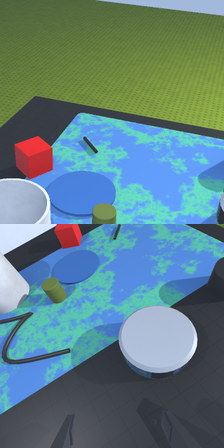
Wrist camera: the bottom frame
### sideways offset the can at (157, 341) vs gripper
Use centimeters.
right by 4.8

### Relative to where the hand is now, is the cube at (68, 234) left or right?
left

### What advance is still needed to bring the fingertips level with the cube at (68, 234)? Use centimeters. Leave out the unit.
29.1

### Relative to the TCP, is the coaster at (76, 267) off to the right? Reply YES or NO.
NO

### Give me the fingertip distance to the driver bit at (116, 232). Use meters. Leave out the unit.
0.356

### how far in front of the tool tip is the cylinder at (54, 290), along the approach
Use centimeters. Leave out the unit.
17.9

